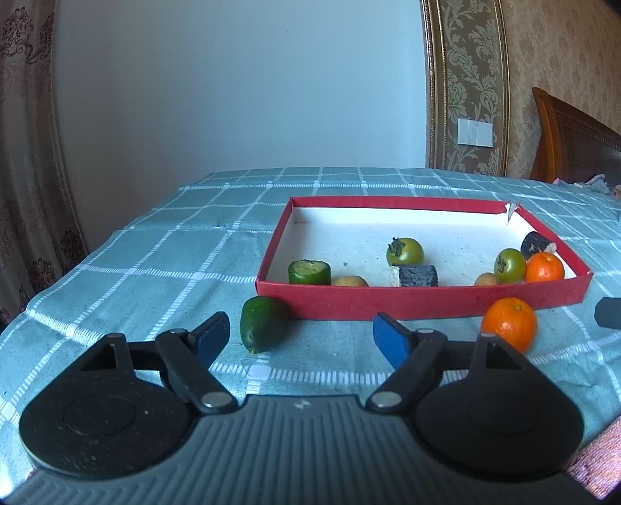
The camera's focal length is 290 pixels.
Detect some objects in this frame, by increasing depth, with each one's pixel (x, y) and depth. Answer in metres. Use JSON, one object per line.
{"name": "orange fruit", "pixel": [512, 319], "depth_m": 0.146}
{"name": "green cucumber piece", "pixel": [264, 320], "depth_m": 0.177}
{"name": "orange fruit", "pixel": [543, 266], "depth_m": 0.194}
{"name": "brown potato", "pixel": [486, 278], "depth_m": 0.198}
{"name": "brown potato", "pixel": [351, 281], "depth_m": 0.203}
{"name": "green cucumber piece", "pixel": [306, 272], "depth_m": 0.209}
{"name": "green tomato", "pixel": [510, 264], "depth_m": 0.211}
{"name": "green tomato", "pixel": [401, 251], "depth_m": 0.229}
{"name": "red and white box", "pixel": [463, 239], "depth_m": 0.306}
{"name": "white light switch", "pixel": [471, 132], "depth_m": 0.813}

